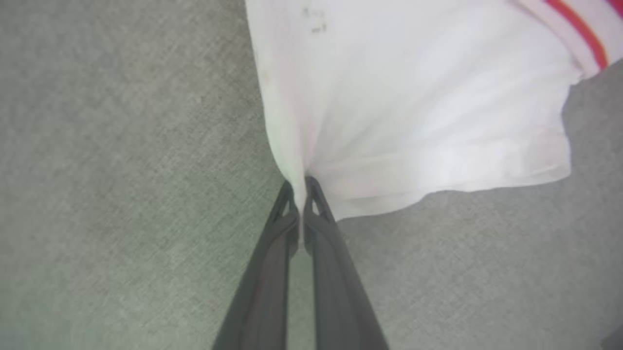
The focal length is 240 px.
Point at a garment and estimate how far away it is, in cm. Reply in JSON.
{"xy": [414, 86], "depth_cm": 9.2}
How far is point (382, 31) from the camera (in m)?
0.088
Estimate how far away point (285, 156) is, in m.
0.095
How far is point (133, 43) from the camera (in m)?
0.090
